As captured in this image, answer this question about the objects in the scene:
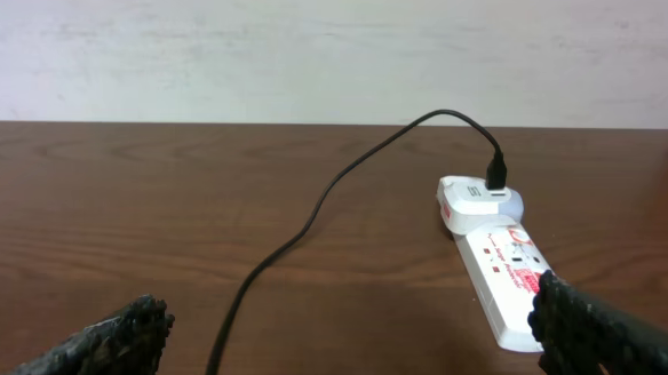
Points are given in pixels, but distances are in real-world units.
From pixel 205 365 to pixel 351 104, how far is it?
0.442m

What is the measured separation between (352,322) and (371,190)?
0.191 m

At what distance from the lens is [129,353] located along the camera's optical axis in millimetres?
81

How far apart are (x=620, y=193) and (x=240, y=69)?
540mm

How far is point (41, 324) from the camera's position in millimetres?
286

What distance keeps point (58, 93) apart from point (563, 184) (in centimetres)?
75.7

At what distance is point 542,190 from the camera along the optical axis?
1.470ft

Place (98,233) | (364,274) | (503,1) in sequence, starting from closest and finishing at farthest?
1. (364,274)
2. (98,233)
3. (503,1)

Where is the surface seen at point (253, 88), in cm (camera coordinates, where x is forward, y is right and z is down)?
(58.5, -12.7, -15.6)

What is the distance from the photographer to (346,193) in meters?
0.442

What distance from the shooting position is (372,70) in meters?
0.568

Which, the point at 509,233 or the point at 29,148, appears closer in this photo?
the point at 509,233

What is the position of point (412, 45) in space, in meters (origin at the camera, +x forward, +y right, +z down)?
(0.548, 0.117, -0.212)

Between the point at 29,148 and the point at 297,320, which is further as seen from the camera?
the point at 29,148

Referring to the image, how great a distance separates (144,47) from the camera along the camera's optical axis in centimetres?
55.4

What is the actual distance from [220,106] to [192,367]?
0.438 metres

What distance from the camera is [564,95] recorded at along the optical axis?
0.584 m

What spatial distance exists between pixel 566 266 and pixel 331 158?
30.3 cm

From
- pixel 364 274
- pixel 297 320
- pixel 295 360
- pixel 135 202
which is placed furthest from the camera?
pixel 135 202

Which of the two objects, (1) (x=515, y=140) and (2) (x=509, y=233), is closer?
(2) (x=509, y=233)

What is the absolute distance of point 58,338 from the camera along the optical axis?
0.904 feet

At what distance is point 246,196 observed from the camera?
1.433ft

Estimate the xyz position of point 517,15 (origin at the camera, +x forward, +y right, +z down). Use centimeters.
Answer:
(52.3, 26.3, -24.6)
